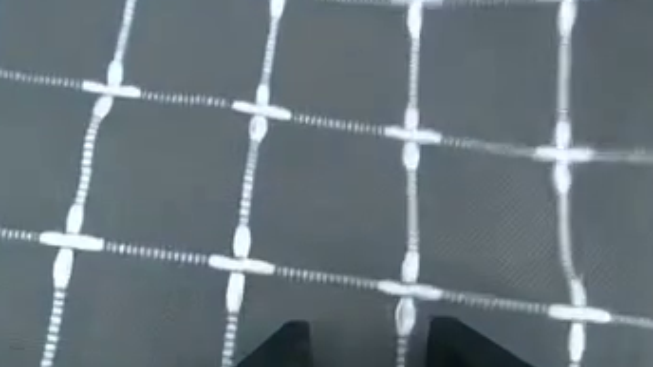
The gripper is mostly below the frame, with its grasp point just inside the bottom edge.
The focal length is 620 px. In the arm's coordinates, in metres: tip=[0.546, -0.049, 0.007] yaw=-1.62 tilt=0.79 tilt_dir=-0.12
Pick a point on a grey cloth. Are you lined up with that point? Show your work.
Grey cloth: at (71, 310)
Spot straight below the gripper: (375, 351)
Error right in the picture ≈ -0.054 m
Error up in the picture ≈ 0.006 m
Picture right, in the arm's axes = (cos(yaw), sin(yaw)) = (cos(-1.62), sin(-1.62)) = (-0.049, -0.999)
Picture up, in the arm's axes = (-sin(yaw), cos(yaw)) = (0.999, -0.049)
Move = error right · picture right + error up · picture up = -0.054 · (-0.049, -0.999) + 0.006 · (0.999, -0.049) = (0.009, 0.054) m
New position = tip + move = (0.546, -0.049) + (0.009, 0.054) = (0.555, 0.005) m
Distance to move = √(0.009² + 0.054²) = 0.055 m
Lined up (within 0.02 m)? 0.055 ≥ 0.02, so no
